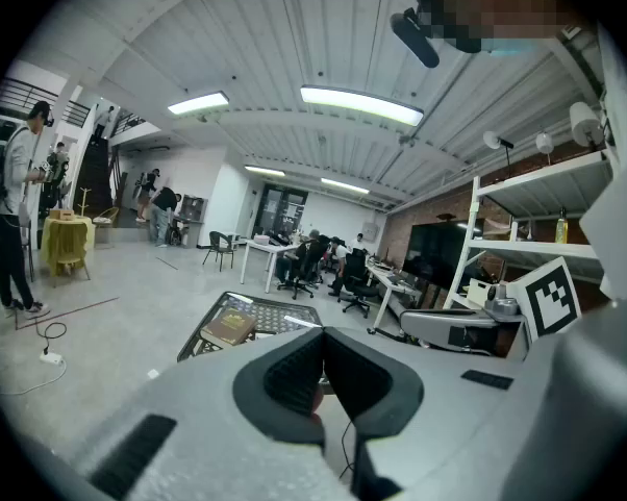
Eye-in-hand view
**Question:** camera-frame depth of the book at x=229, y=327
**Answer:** About 0.56 m from the camera.

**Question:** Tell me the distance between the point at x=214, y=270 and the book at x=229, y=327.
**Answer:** Roughly 2.63 m.

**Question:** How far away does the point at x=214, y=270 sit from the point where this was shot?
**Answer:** 2.69 m, roughly.

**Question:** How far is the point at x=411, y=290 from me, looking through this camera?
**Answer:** It's 2.04 m away.

